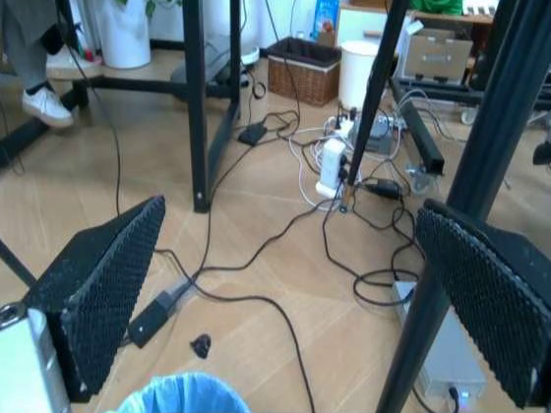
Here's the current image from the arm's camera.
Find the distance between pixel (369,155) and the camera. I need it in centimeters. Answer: I'd estimate 156.6 cm.
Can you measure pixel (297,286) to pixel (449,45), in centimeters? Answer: Around 167.9 cm.
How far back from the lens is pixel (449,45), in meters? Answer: Roughly 1.958 m.
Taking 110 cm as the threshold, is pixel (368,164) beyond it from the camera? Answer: yes
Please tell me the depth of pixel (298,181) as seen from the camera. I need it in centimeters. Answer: I'd estimate 136.8 cm.
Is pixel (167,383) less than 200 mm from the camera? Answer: no
